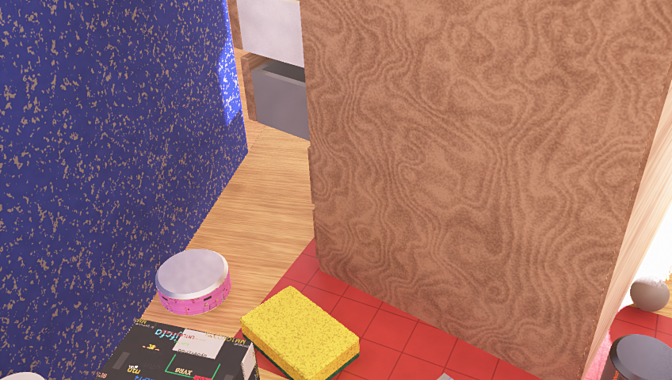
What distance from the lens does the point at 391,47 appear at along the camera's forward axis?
53.2 cm

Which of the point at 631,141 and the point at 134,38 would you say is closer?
the point at 631,141

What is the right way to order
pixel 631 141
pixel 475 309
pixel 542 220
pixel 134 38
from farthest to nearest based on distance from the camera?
pixel 134 38 > pixel 475 309 > pixel 542 220 > pixel 631 141

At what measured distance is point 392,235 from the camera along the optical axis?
2.137 feet

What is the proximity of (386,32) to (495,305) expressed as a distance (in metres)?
0.286

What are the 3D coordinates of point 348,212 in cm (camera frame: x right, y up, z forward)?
(1.3, -2.5, 67.7)

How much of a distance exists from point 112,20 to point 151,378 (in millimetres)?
487

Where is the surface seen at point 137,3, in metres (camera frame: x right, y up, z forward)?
(-0.259, 0.244, 0.806)

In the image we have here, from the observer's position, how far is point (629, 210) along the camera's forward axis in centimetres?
47.6

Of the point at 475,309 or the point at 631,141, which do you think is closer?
the point at 631,141

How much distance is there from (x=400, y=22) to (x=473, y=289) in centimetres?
27.4

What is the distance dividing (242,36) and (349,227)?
0.238 m

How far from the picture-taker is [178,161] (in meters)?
0.965

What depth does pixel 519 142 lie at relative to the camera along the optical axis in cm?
50.2

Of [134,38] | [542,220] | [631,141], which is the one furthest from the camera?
[134,38]

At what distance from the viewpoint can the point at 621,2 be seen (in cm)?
40.3

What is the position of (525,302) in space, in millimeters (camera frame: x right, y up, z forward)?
(179, -106, 584)

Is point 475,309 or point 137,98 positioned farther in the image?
point 137,98

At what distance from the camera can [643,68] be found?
1.361 ft

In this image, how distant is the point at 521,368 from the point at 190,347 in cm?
35.0

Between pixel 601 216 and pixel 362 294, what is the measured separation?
316 millimetres

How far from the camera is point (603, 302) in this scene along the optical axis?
1.748 ft

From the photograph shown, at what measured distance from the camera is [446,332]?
2.219 ft
